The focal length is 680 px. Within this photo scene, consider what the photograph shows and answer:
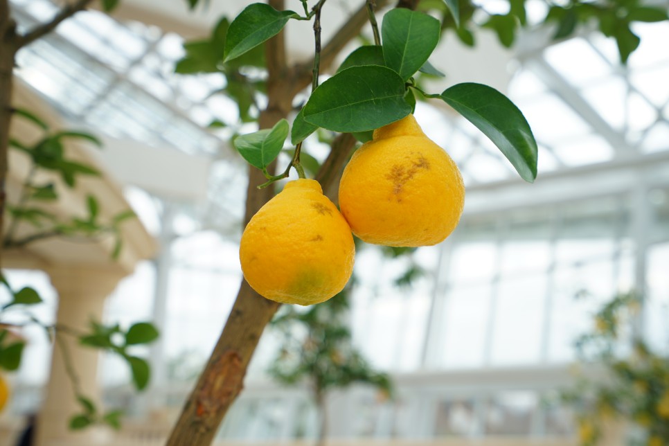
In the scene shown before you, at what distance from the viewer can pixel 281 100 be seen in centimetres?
94

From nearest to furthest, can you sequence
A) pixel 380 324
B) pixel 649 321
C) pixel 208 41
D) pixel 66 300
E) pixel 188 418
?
1. pixel 188 418
2. pixel 208 41
3. pixel 66 300
4. pixel 649 321
5. pixel 380 324

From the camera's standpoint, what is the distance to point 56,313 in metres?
4.76

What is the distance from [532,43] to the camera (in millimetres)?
9047

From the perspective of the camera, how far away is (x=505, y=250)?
13133 millimetres

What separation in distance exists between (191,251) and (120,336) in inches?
686

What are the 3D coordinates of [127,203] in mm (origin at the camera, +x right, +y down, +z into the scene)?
(-1254, -120, 4152)

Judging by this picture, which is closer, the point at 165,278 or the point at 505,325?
the point at 505,325

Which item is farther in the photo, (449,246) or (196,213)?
(196,213)

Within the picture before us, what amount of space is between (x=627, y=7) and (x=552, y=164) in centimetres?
1054

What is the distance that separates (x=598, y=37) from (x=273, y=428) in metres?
11.2

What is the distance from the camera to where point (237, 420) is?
54.6 feet

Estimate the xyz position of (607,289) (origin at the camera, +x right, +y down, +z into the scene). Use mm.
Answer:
(4333, 1049, 10859)

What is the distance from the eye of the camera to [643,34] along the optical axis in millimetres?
8773

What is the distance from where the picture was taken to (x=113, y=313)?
57.2ft

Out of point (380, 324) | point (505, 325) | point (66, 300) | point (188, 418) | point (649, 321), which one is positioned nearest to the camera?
point (188, 418)

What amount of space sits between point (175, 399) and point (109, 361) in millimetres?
2050

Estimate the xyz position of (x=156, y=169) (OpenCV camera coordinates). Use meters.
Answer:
(-2.38, -0.72, 9.14)

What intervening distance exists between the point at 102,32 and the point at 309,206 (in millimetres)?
14105

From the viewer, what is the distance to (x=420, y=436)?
12.9 metres

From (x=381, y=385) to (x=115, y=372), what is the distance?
43.1 ft

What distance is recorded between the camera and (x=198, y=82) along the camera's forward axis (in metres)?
13.6

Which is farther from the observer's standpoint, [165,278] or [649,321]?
[165,278]
